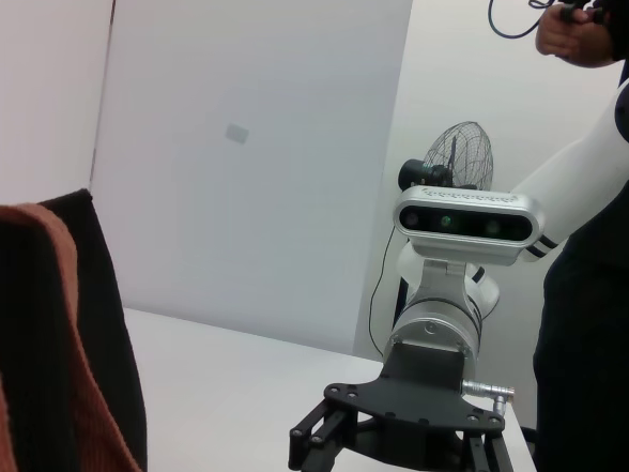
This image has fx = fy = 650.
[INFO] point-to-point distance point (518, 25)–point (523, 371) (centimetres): 152.4
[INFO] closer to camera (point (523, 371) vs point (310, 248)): point (310, 248)
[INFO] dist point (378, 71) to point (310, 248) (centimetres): 24.6
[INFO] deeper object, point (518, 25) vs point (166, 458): point (518, 25)
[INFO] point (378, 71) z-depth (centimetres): 84.0
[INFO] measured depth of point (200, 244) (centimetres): 88.2
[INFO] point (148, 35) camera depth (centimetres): 87.4
